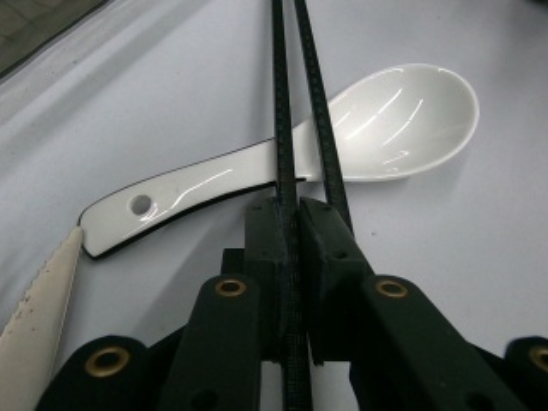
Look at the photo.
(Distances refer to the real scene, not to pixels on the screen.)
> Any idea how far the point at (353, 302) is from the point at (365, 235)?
56 millimeters
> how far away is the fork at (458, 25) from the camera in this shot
I can't answer that: there isn't a fork in the photo.
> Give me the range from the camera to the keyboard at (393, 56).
This photo doesn't show any keyboard.
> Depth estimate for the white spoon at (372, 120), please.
136 millimeters
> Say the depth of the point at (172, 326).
103 millimeters
